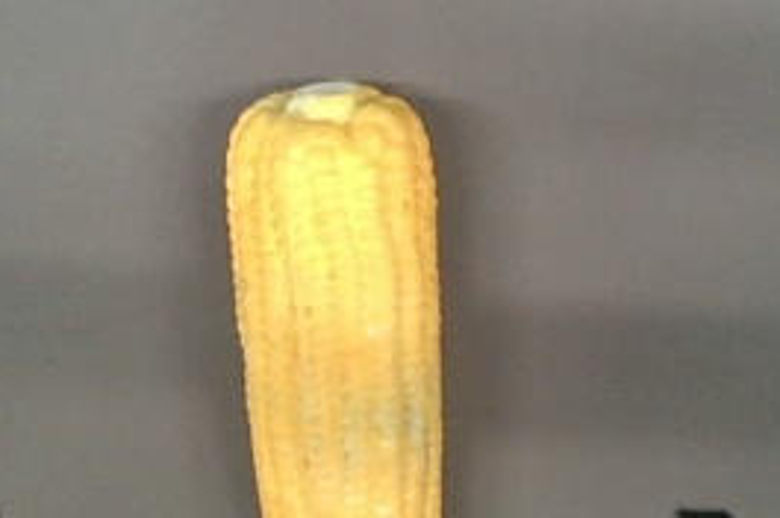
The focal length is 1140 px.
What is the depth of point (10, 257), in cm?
30.6
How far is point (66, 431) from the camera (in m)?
0.317
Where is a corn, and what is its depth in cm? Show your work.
Position in the image: (328, 160)
Endpoints: (245, 387), (439, 378)
Span in pixels = √((439 - 245)² + (387 - 378)²) = 194 px
Real span ≈ 4.7 cm
Distance from the camera = focal length · real span / span in pixels = 1140 · 4.7 / 194 = 27.6 cm
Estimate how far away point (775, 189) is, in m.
0.297
